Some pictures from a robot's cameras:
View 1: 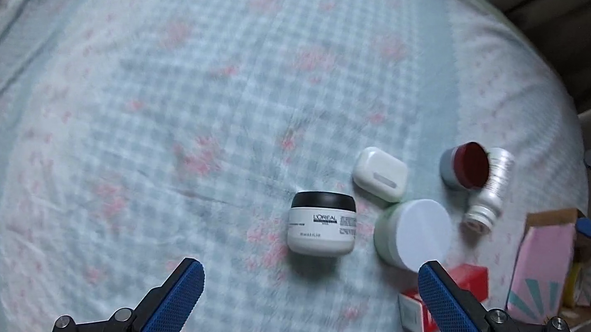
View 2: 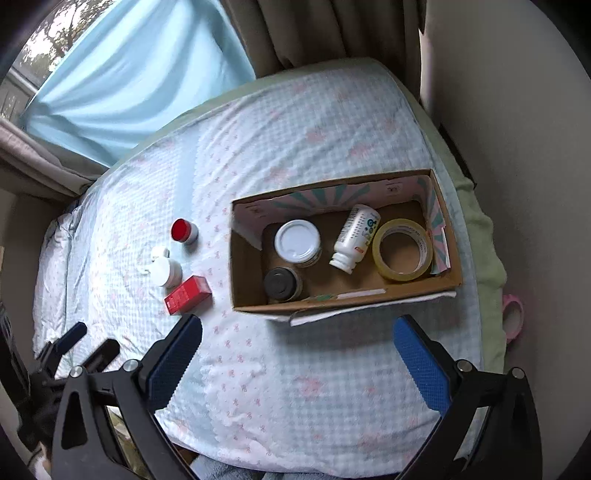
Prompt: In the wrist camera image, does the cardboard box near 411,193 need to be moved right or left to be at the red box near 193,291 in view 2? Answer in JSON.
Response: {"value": "left"}

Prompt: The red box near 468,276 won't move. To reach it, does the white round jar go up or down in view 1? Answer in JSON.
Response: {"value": "down"}

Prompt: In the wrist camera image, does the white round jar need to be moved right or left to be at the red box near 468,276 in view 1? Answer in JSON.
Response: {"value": "right"}

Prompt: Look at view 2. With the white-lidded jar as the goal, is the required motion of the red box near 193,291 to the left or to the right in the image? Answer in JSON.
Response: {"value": "right"}

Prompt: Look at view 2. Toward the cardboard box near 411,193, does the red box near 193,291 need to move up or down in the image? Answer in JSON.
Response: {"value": "up"}

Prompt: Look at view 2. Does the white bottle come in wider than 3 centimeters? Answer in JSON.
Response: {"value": true}

